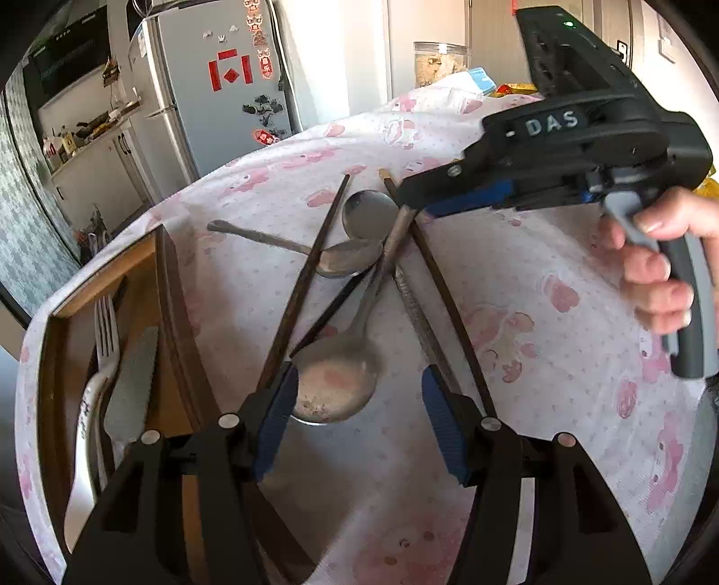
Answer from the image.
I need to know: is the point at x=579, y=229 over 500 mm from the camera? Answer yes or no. No
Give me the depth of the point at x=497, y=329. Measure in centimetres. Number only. 14.4
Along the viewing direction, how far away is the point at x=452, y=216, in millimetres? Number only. 211
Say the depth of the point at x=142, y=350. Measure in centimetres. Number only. 12.8
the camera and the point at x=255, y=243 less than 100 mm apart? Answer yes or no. No
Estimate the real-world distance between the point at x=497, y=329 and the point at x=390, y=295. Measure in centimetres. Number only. 6.7
